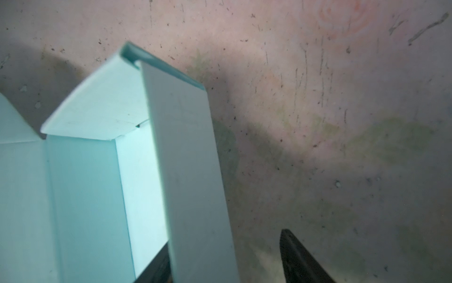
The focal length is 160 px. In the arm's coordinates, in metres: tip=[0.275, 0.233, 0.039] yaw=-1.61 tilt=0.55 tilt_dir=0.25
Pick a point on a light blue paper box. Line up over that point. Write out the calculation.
Light blue paper box: at (112, 188)
Where the gripper would land: (234, 221)
Offset right in the image ~ -0.101 m
Offset up in the image ~ 0.023 m
Image right, in the arm's axes = (cos(yaw), sin(yaw)) = (cos(-1.61), sin(-1.61)) = (-0.039, -0.999)
Image up, in the arm's axes = (-sin(yaw), cos(yaw)) = (0.999, -0.039)
Move = offset right * image right + offset up * image up = -0.101 * (-0.039, -0.999) + 0.023 * (0.999, -0.039) = (0.027, 0.100) m
New position = tip + move = (0.275, 0.233) + (0.027, 0.100) = (0.302, 0.333) m
Distance to move = sqrt(0.027**2 + 0.100**2) = 0.104 m
Lined up already (within 0.02 m)? 0.104 >= 0.02, so no
